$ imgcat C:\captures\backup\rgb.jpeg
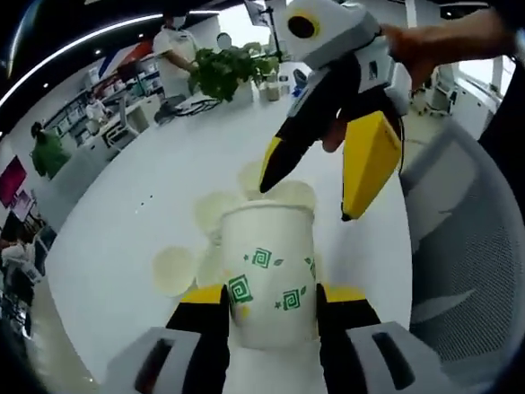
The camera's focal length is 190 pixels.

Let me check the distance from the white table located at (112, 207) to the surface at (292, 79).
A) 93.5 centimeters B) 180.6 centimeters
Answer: A) 93.5 centimeters
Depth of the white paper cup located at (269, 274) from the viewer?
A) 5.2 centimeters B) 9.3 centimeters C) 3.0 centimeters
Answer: B) 9.3 centimeters
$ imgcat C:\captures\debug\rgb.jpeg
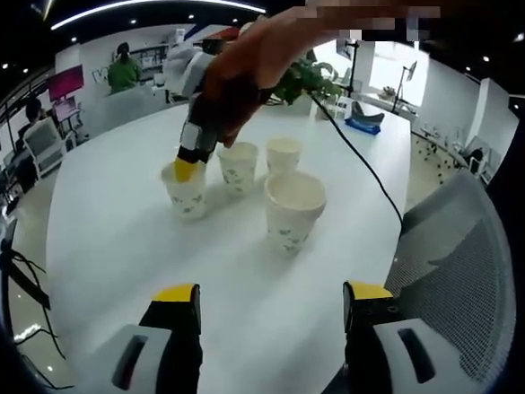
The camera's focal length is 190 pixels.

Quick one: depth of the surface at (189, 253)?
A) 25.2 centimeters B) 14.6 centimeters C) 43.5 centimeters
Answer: A) 25.2 centimeters
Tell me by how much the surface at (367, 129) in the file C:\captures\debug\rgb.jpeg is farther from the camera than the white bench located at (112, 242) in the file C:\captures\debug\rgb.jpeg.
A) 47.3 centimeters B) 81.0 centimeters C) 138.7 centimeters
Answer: A) 47.3 centimeters
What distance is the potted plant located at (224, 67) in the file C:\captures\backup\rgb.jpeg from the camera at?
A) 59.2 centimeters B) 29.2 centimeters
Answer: A) 59.2 centimeters
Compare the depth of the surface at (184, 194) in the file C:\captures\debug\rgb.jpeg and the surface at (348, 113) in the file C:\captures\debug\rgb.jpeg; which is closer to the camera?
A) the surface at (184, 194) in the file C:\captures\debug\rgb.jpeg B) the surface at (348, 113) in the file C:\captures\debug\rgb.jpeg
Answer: A) the surface at (184, 194) in the file C:\captures\debug\rgb.jpeg
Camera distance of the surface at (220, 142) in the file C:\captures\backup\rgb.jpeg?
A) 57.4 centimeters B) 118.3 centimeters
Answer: A) 57.4 centimeters
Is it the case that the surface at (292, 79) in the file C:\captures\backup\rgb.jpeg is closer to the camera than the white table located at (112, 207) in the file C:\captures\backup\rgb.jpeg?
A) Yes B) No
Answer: B) No
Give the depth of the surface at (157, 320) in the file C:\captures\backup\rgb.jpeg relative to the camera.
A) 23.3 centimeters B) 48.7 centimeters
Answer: A) 23.3 centimeters
